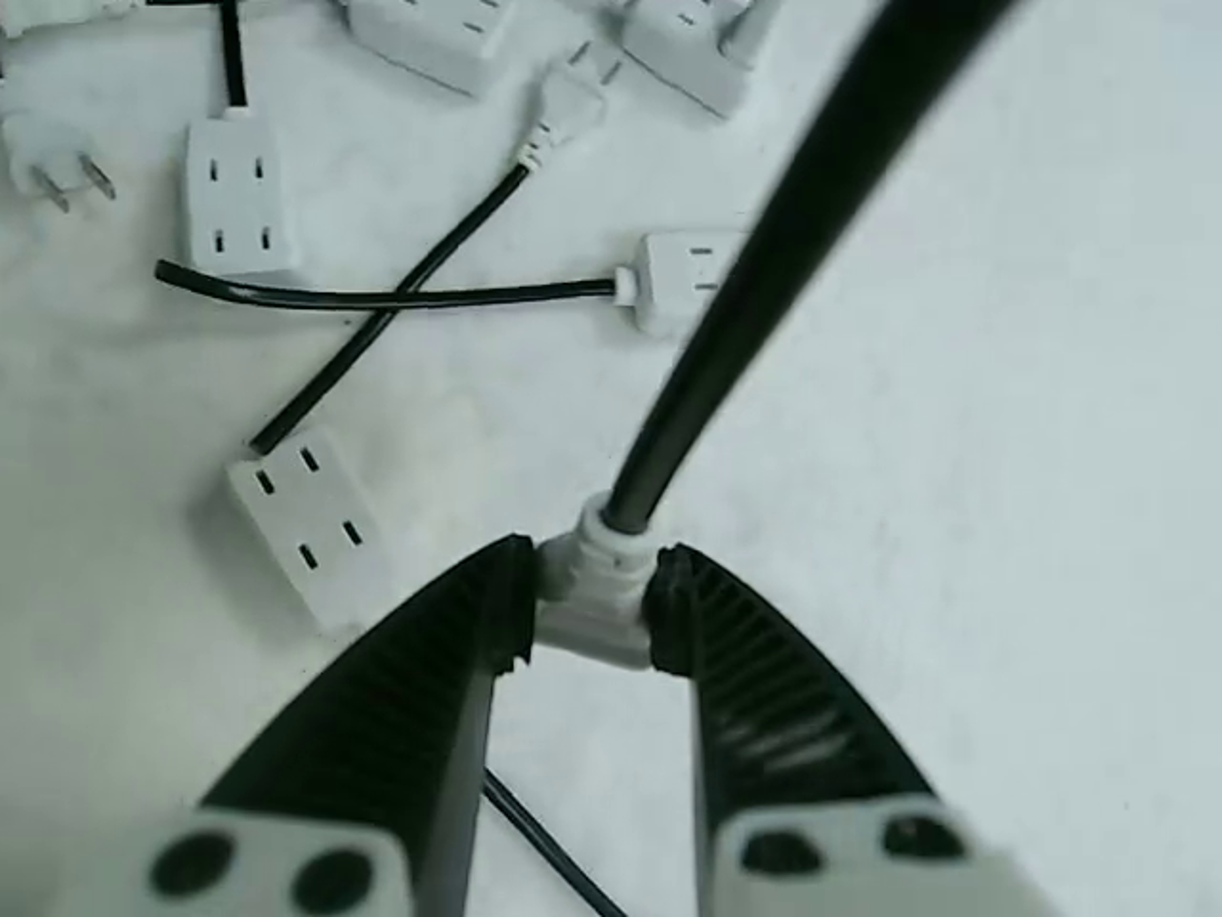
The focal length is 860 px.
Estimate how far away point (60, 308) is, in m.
0.24
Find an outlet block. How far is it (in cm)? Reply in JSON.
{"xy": [308, 522], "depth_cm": 23.4}
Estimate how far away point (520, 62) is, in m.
0.29
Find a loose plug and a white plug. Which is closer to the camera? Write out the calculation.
Loose plug: at (48, 165), depth ~ 24.1 cm
White plug: at (596, 608), depth ~ 12.6 cm
Comparison: 12.6 < 24.1
Answer: white plug
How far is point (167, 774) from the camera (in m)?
0.21
